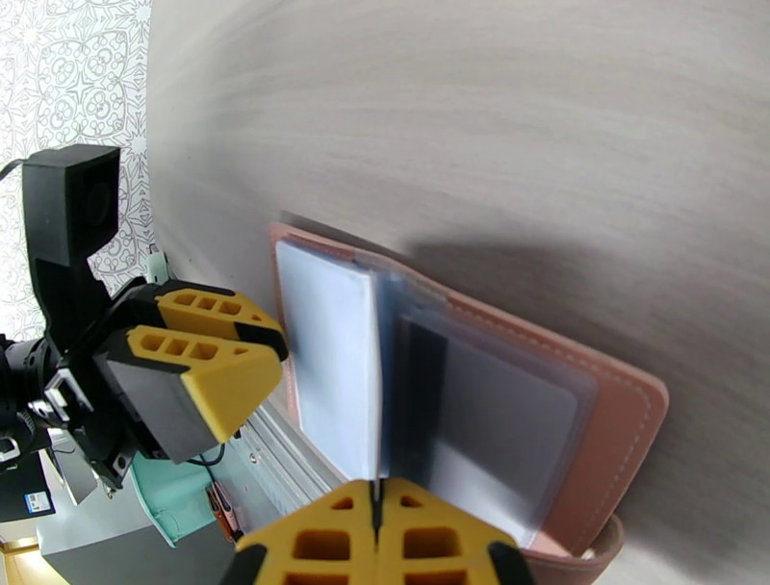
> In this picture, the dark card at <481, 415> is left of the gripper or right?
Right
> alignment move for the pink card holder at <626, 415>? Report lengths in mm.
Right by 44 mm and up by 35 mm
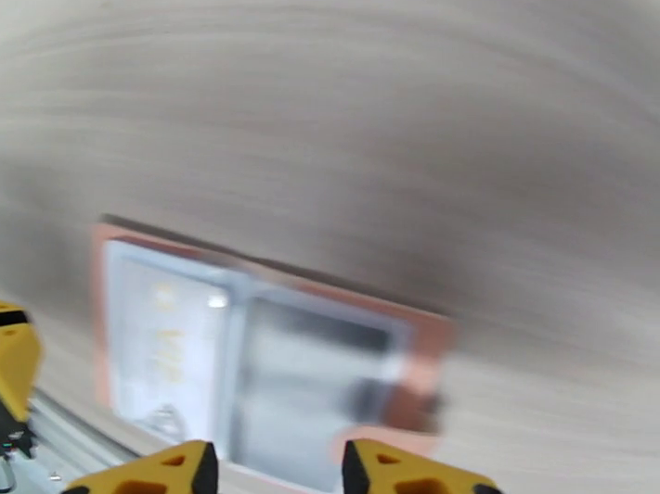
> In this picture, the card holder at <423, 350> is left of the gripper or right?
Right
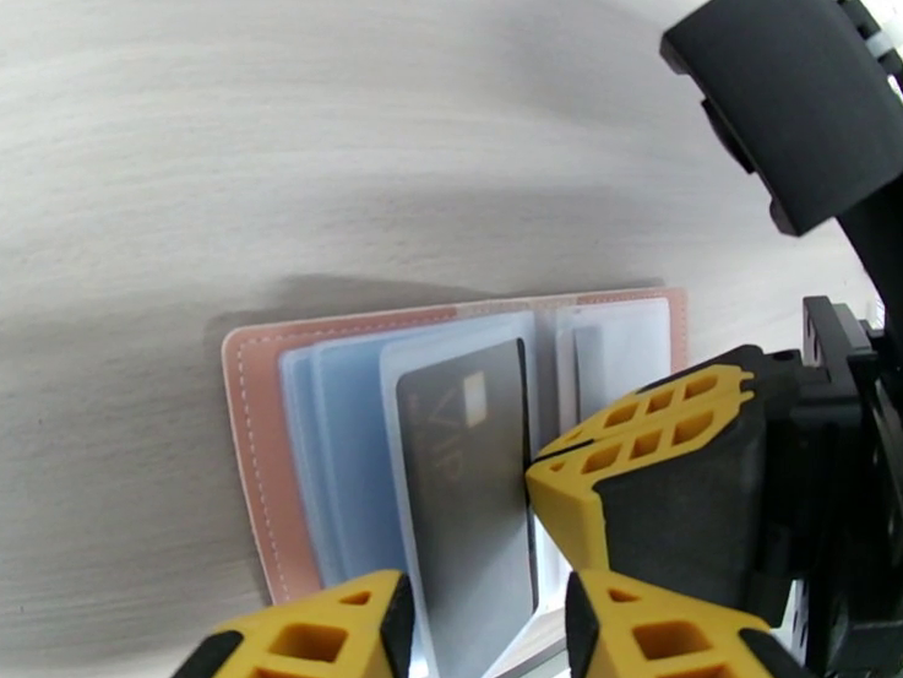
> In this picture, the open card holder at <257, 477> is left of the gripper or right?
Left
